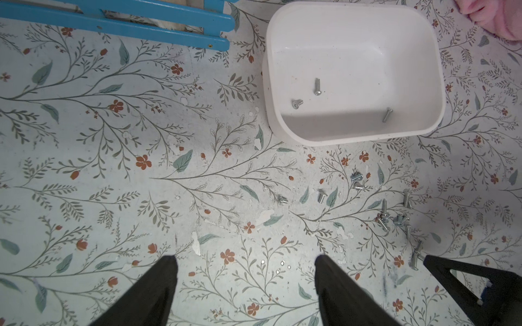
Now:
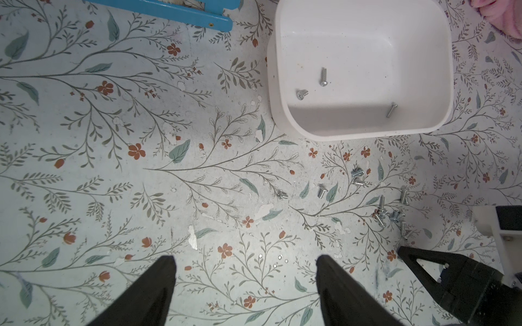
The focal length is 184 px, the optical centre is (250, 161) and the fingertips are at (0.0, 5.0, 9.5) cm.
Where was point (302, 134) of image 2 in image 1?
[296, 140]
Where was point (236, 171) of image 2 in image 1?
[236, 178]
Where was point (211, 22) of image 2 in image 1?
[209, 43]
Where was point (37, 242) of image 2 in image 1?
[52, 249]
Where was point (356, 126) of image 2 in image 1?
[352, 131]
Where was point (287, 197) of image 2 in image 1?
[288, 202]
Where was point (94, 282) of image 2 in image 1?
[103, 288]
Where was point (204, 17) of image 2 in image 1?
[203, 39]
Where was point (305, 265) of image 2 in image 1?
[308, 271]
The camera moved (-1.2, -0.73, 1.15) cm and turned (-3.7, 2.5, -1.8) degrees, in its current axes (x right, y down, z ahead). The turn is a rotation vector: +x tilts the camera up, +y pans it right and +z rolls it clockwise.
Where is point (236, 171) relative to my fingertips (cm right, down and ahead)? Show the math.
Same point in image 1: (236, 178)
Lens distortion: small
Without the rotation = (236, 178) rotated by (3.7, -2.5, 1.8) degrees = (228, 166)
Disparity in x = 228 - 236 = -8 px, too small to triangulate
Depth ≈ 24.8 cm
Right of the camera = (x - centre x) * depth / focal length = (236 - 250) * 24.8 / 184 = -1.9 cm
Down from the camera = (y - centre y) * depth / focal length = (171 - 161) * 24.8 / 184 = 1.3 cm
From the fingertips = (right, down, depth) - fingertips = (-1.9, 1.3, 24.8) - (0.0, 5.0, 9.5) = (-1.9, -3.7, 15.3) cm
Would the fingertips close on that exact spot? no
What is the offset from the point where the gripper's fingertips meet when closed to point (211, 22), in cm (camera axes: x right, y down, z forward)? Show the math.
Same point in image 1: (209, 43)
Lens distortion: small
Without the rotation = (209, 43) rotated by (3.7, -2.5, 1.8) degrees = (203, 23)
Disparity in x = 203 - 211 = -8 px, too small to triangulate
Depth ≈ 22.7 cm
Right of the camera ≈ -4.8 cm
Down from the camera ≈ -16.3 cm
From the fingertips = (right, down, depth) - fingertips = (-4.8, -16.3, 22.7) - (0.0, 5.0, 9.5) = (-4.8, -21.3, 13.2) cm
Would the fingertips close on that exact spot? no
